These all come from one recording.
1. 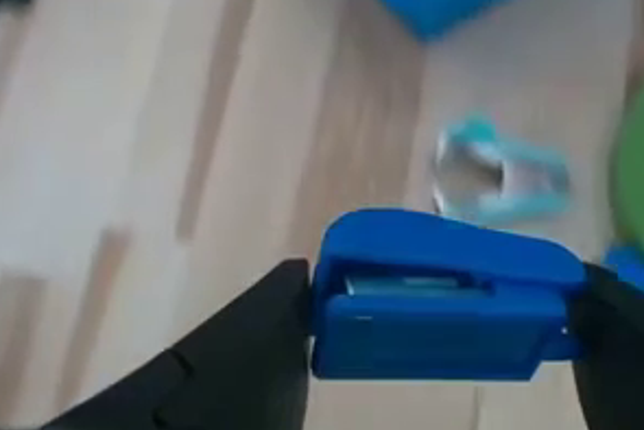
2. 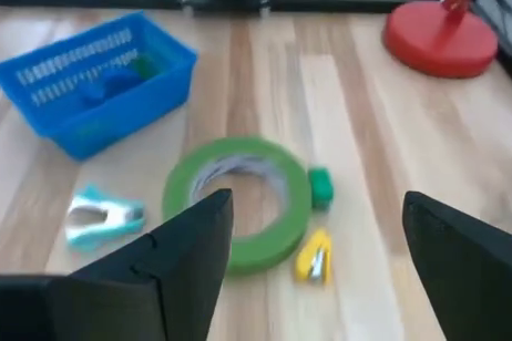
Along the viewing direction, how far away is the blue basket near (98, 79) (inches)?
roughly 15.4 in
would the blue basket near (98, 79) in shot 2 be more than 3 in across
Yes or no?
yes
